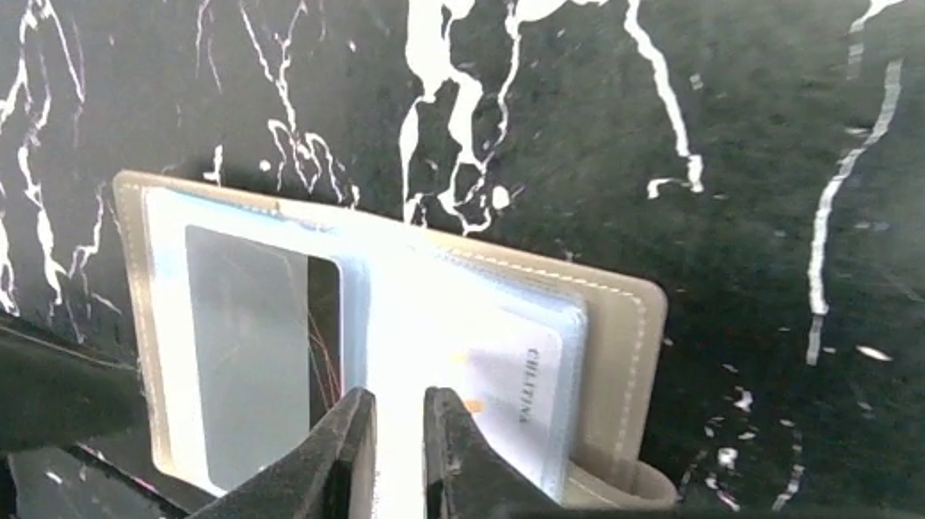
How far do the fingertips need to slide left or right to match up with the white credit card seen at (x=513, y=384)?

right by 2.6 centimetres

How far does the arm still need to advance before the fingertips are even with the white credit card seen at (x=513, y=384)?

1.8 centimetres

